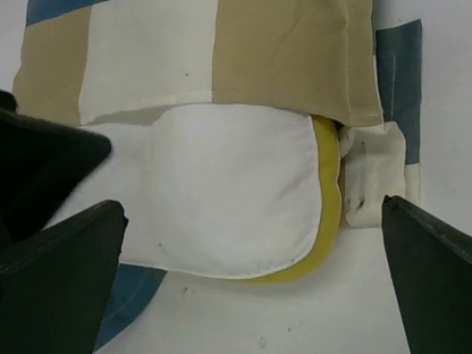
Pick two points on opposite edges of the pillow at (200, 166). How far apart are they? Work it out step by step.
Physical span ≈ 10.9 cm
Edges: (194, 274), (205, 104)
Span in pixels = √((205 - 194)² + (274 - 104)²) = 170 px
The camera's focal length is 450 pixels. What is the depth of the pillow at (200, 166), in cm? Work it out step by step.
Depth = focal length · physical span / span in pixels = 450 · 10.9 / 170 = 28.9 cm
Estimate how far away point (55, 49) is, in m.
0.37
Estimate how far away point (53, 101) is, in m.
0.36
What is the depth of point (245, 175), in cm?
26.1
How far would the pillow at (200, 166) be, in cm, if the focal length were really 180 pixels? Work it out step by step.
Depth = focal length · physical span / span in pixels = 180 · 10.9 / 170 = 11.5 cm
